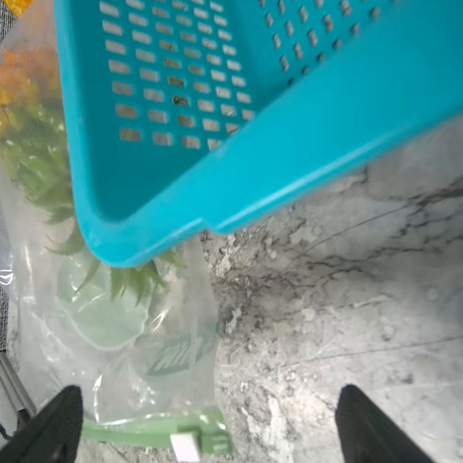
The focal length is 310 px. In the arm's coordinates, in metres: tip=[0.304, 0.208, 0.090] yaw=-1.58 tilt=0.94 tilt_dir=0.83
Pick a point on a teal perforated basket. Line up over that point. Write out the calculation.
Teal perforated basket: at (244, 78)
Spot straight below the gripper: (329, 356)
Offset right in the picture ≈ -0.029 m
Offset up in the picture ≈ 0.134 m
Picture right, in the arm's axes = (cos(yaw), sin(yaw)) = (cos(-1.58), sin(-1.58)) = (-0.009, -1.000)
Picture up, in the arm's axes = (-sin(yaw), cos(yaw)) = (1.000, -0.009)
Move = offset right × picture right + offset up × picture up = -0.029 × (-0.009, -1.000) + 0.134 × (1.000, -0.009) = (0.134, 0.028) m
Goal = tip + move = (0.304, 0.208) + (0.134, 0.028) = (0.438, 0.236) m
Distance to move = √(0.134² + 0.028²) = 0.137 m
Already lined up (within 0.02 m)? 0.137 ≥ 0.02, so no
